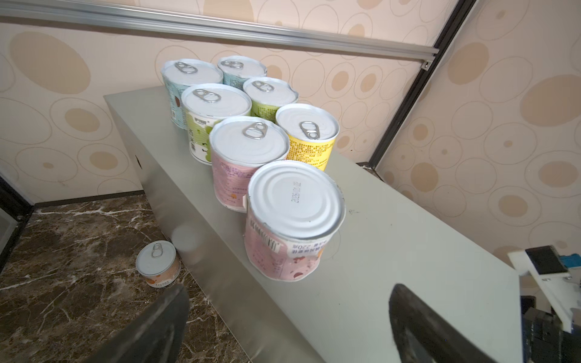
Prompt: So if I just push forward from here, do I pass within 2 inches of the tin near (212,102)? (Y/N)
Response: N

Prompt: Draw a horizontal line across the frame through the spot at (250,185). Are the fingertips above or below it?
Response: below

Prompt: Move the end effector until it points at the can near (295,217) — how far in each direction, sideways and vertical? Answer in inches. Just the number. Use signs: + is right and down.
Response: [0.3, -0.1]

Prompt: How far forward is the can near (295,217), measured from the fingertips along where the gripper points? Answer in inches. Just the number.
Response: 2.2

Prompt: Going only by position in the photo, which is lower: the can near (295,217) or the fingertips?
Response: the fingertips

